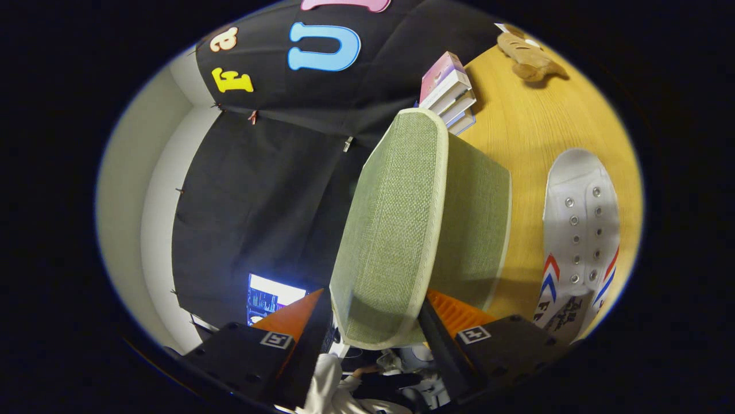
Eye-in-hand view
<question>Find the real distance, not the image one, between the surface at column 416, row 231 and the surface at column 271, row 252. Report lengths in inches.</question>
<answer>Roughly 40.4 inches.</answer>
<question>how far behind the surface at column 418, row 288, depth-wise, is the surface at column 271, row 252, in inches?</question>
<answer>Roughly 32.1 inches.</answer>
<question>Say how far the surface at column 475, row 165 is from the surface at column 241, row 301. Report lengths in inches.</question>
<answer>Roughly 52.2 inches.</answer>
<question>Looking at this photo, is the surface at column 416, row 231 farther from the camera than the surface at column 460, row 157? (Y/N)</question>
<answer>N.</answer>
<question>whether the surface at column 475, row 165 is farther from the viewer than the surface at column 239, row 288
(Y/N)</question>
<answer>N.</answer>
<question>From this vantage point, how far off is the surface at column 241, row 301, in inches?</question>
<answer>Roughly 32.9 inches.</answer>
